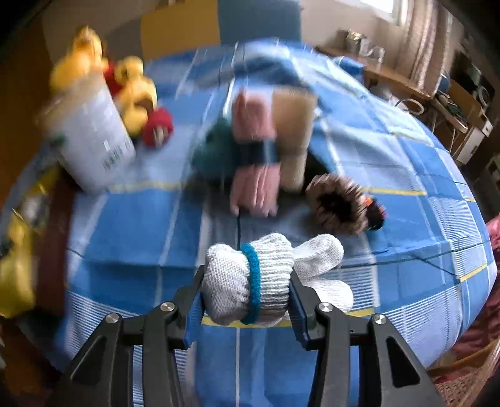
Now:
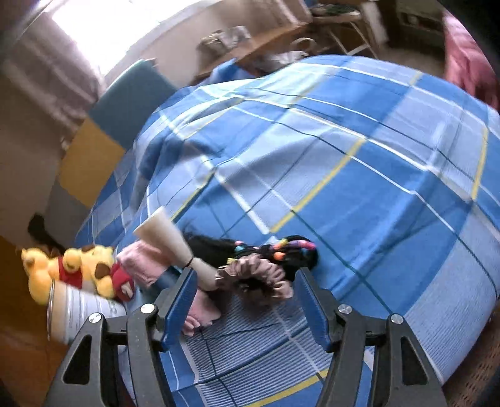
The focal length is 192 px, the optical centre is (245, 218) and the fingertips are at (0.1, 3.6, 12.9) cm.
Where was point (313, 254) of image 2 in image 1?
[381, 220]
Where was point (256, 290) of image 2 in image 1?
[330, 214]
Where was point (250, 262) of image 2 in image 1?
[357, 190]
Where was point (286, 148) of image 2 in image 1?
[382, 152]
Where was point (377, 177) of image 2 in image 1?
[423, 218]
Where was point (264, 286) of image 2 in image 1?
[347, 215]
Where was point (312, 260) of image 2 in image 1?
[377, 225]
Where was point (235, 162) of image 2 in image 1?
[340, 126]
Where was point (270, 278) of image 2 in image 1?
[359, 212]
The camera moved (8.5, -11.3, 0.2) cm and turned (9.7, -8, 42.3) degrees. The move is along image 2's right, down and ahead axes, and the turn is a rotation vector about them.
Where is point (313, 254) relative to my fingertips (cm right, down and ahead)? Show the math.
In image 1: (381, 220)
Lens distortion: too large to triangulate
Depth by eye: about 15.6 cm
Right of the camera: about 5.8 cm
Down from the camera: about 3.1 cm
Offset = (right, down, depth) - fingertips = (5.8, 3.1, 15.6) - (0.1, 3.6, 12.9) = (5.7, -0.5, 2.7) cm
Between the fingers? no
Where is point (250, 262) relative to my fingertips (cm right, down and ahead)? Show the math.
In image 1: (357, 190)
Lens distortion: too large to triangulate
Depth by eye: about 15.3 cm
Right of the camera = (x - centre x) * depth / focal length = (250 - 245) * 15.3 / 192 = 0.4 cm
Down from the camera = (y - centre y) * depth / focal length = (262 - 218) * 15.3 / 192 = 3.5 cm
Offset = (right, down, depth) - fingertips = (0.4, 3.5, 15.3) - (0.1, 3.6, 12.9) = (0.3, -0.1, 2.4) cm
Between the fingers? no
